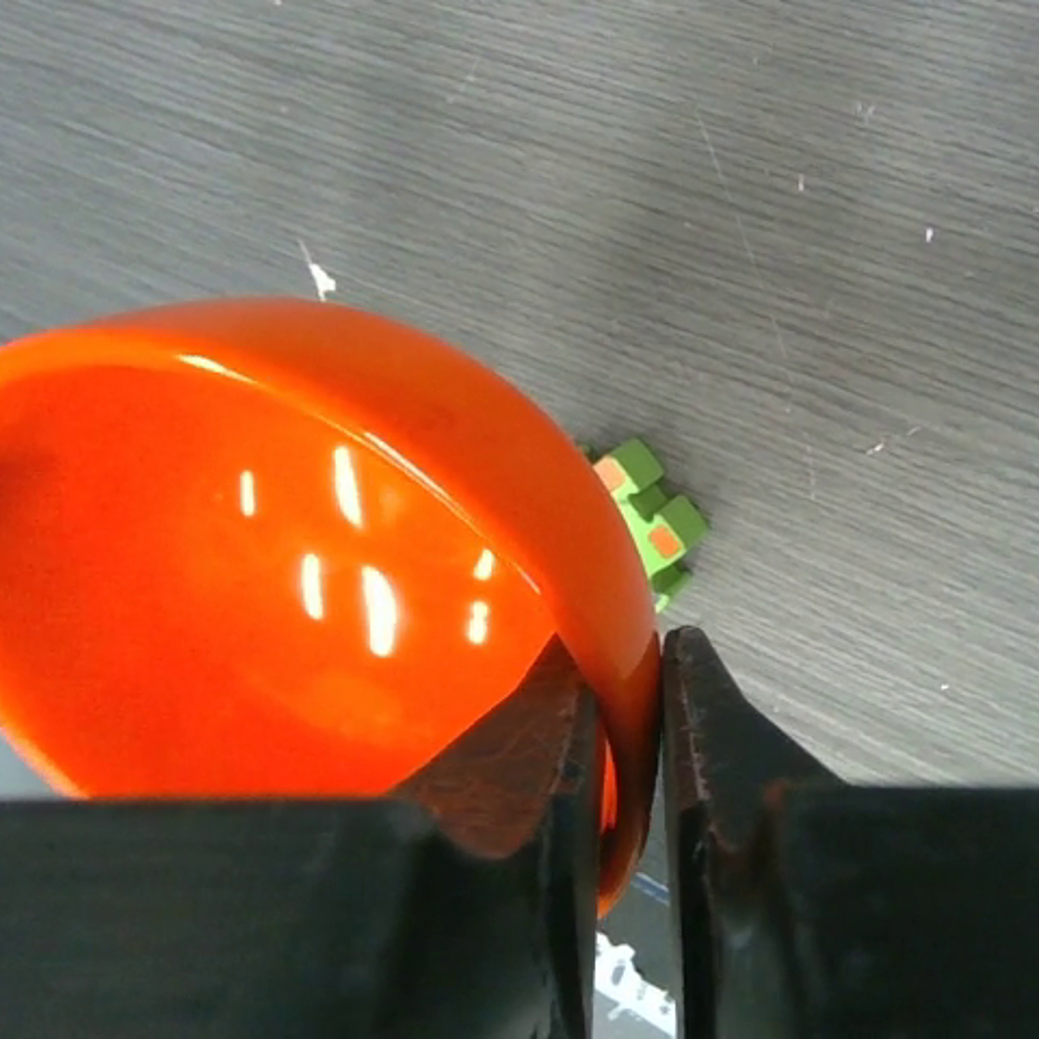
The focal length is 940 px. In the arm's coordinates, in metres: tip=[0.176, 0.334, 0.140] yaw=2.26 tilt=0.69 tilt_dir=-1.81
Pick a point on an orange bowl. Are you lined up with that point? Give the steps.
Orange bowl: pixel (304, 524)
Where the gripper would land, going straight down: (846, 461)
Gap right in the image ≈ -0.052 m
Gap up in the image ≈ 0.017 m (measured in the arm's xy plane; from this camera angle, the point appears below the landing spot)
Image right, in the arm's axes = (cos(yaw), sin(yaw)) = (cos(2.26), sin(2.26)) = (-0.636, 0.772)
Image up, in the arm's axes = (-sin(yaw), cos(yaw)) = (-0.772, -0.636)
Move = gap right · image right + gap up · image up = -0.052 · (-0.636, 0.772) + 0.017 · (-0.772, -0.636) = (0.020, -0.051) m
Target = tip + move = (0.176, 0.334) + (0.020, -0.051) = (0.196, 0.283) m
Length of the move = √(0.020² + (-0.051)²) = 0.055 m
Lined up (within 0.02 m)? 0.055 ≥ 0.02, so no
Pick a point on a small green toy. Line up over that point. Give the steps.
Small green toy: pixel (667, 524)
Where the gripper would land, going straight down: (846, 461)
Gap right in the image ≈ -0.046 m
Gap up in the image ≈ -0.021 m
Image right, in the arm's axes = (cos(yaw), sin(yaw)) = (cos(2.26), sin(2.26)) = (-0.636, 0.772)
Image up, in the arm's axes = (-sin(yaw), cos(yaw)) = (-0.772, -0.636)
Move = gap right · image right + gap up · image up = -0.046 · (-0.636, 0.772) + (-0.021) · (-0.772, -0.636) = (0.045, -0.022) m
Target = tip + move = (0.176, 0.334) + (0.045, -0.022) = (0.221, 0.312) m
Length of the move = √(0.045² + (-0.022)²) = 0.050 m
Lined up before moving (within 0.02 m)? 0.050 ≥ 0.02, so no
